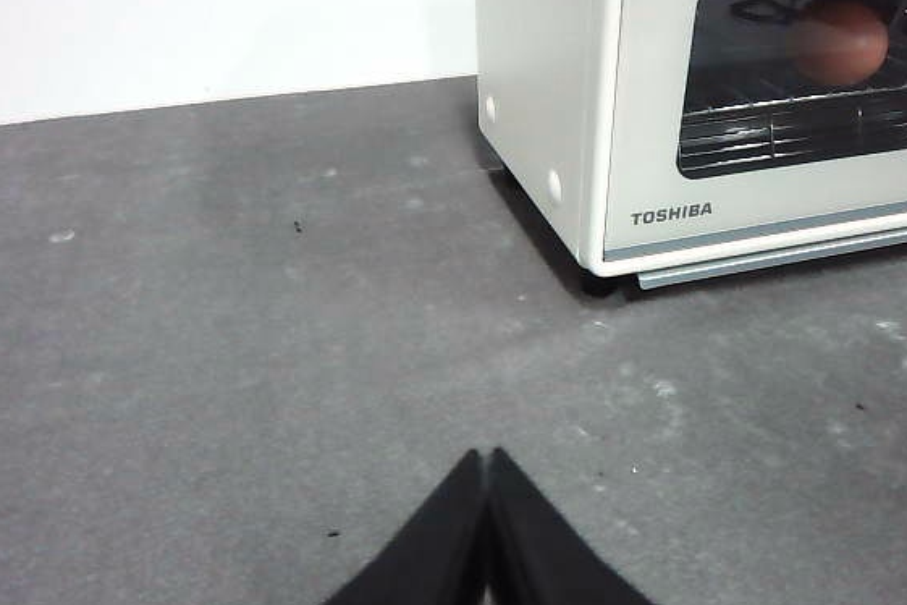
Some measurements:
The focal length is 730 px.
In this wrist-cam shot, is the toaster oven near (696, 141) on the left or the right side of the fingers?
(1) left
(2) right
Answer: 2
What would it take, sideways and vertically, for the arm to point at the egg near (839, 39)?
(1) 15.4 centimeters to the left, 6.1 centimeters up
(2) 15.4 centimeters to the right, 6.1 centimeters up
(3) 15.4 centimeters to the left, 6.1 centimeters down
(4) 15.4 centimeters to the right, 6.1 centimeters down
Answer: 2
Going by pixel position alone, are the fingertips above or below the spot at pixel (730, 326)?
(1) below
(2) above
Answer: 1
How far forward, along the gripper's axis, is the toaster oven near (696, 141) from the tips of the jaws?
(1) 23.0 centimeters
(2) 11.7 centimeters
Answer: 1
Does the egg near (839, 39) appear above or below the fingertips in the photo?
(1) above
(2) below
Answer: 1
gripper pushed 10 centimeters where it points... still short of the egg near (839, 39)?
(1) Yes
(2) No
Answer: 1
